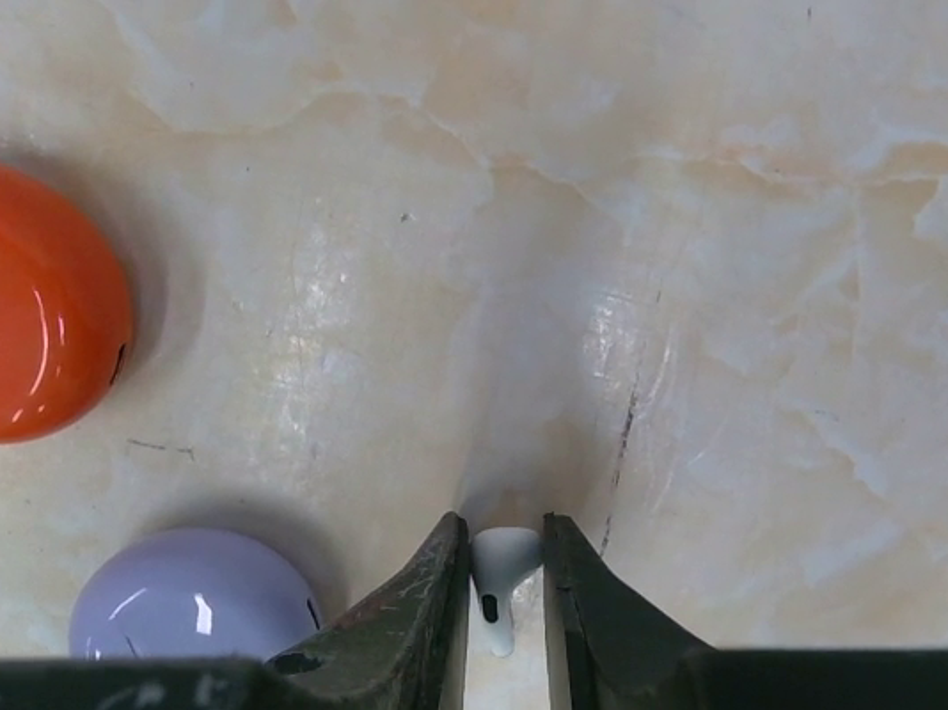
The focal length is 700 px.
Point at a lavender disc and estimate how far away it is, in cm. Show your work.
Pixel: (185, 595)
Edges: (81, 592), (313, 594)
Size in pixels = √((313 − 81)² + (594 − 592)²) = 232 px
Real size ≈ 4.4 cm
Depth = focal length × real size ÷ size in pixels = 700 × 4.4 ÷ 232 = 13.3 cm
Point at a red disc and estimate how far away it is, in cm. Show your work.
Pixel: (34, 302)
Edges: (48, 187), (48, 433)
Size in pixels = 433 − 187 = 246 px
Real size ≈ 4.2 cm
Depth = focal length × real size ÷ size in pixels = 700 × 4.2 ÷ 246 = 12.0 cm
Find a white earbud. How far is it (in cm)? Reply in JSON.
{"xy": [505, 577], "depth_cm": 15.2}
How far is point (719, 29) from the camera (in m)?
0.120
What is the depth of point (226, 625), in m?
0.134
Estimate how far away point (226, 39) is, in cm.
11.7
